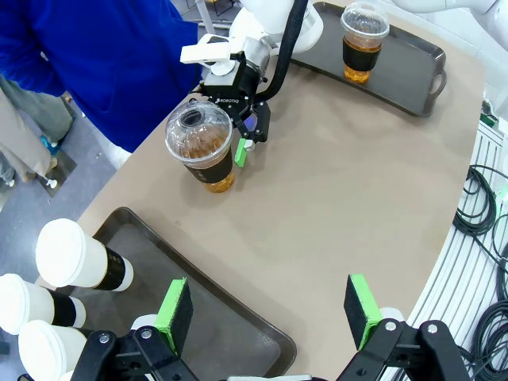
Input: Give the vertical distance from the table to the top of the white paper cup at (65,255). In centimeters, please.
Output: It reaches 17.3 centimeters.
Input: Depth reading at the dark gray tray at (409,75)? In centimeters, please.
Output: Its depth is about 56.3 centimeters.
